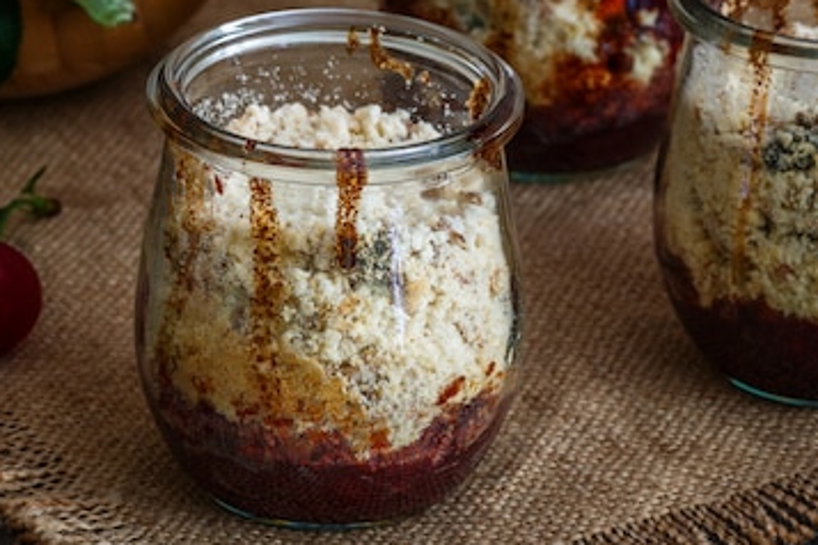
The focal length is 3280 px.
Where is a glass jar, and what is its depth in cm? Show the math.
Position in the image: (328, 262)
Endpoints: (324, 523), (337, 10)
Size in pixels = sqrt((337 - 324)^2 + (523 - 10)^2) = 513 px
Real size ≈ 9.0 cm
Distance from the camera = focal length * real size / size in pixels = 3280 * 9.0 / 513 = 57.5 cm
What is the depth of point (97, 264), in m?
0.688
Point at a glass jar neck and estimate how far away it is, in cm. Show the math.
Position in the image: (317, 79)
Endpoints: (147, 83), (518, 97)
Size in pixels = sqrt((518 - 147)^2 + (97 - 83)^2) = 371 px
Real size ≈ 6.9 cm
Distance from the camera = focal length * real size / size in pixels = 3280 * 6.9 / 371 = 61.0 cm
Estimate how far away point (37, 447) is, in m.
0.618
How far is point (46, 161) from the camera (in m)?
0.732
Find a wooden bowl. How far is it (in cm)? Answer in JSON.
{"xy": [51, 24], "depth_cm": 72.5}
